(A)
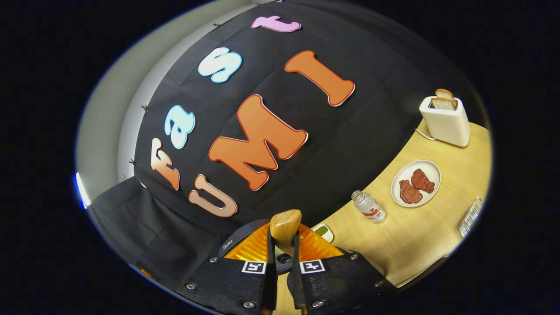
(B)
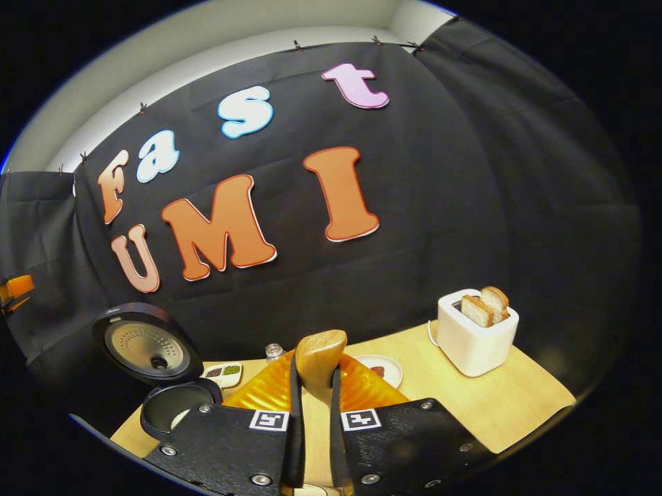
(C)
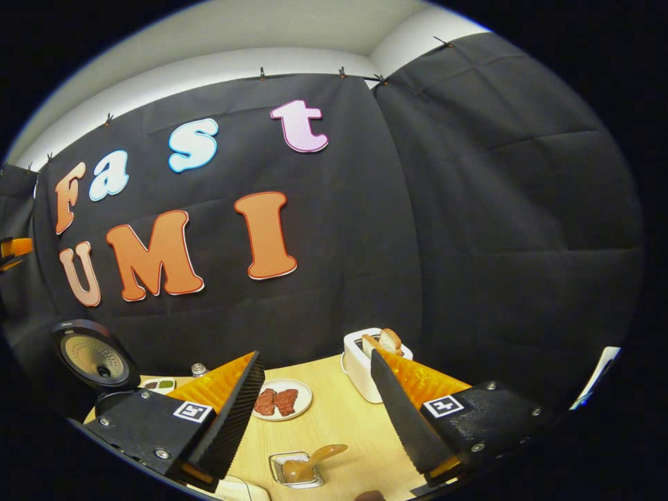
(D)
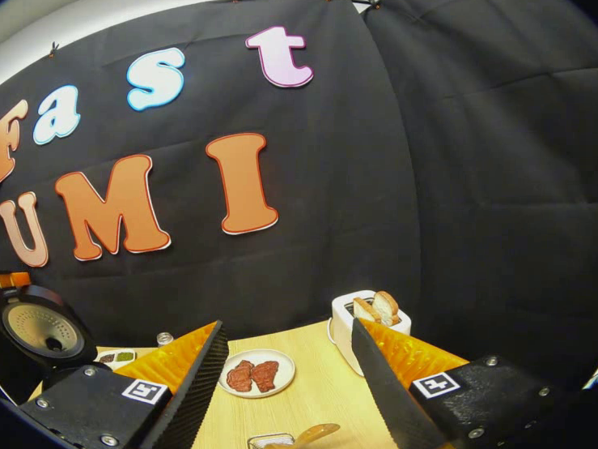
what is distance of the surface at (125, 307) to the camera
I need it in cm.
66.2
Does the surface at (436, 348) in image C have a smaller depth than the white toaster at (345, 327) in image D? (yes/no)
No.
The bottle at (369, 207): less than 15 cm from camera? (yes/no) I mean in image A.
No.
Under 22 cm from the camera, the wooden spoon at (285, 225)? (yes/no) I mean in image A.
Yes.
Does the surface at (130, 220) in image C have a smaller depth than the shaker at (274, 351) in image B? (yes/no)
No.
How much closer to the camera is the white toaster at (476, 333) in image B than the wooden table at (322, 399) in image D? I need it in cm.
11.6
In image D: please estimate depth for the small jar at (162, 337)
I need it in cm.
47.7
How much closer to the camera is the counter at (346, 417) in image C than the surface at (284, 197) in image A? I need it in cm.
23.2
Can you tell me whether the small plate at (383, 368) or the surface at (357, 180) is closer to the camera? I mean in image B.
small plate at (383, 368)
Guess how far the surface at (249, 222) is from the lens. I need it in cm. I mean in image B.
60.9
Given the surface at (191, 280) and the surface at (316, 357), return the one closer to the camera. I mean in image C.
surface at (191, 280)
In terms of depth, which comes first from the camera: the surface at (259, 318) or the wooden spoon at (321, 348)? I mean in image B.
wooden spoon at (321, 348)
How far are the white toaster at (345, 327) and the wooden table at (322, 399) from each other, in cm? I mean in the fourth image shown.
19.7
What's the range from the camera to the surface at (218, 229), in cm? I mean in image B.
60.4
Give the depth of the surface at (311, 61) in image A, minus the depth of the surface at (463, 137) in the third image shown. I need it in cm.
-13.6
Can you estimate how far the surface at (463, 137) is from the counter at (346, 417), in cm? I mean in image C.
97.9
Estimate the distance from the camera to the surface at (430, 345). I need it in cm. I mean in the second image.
52.8
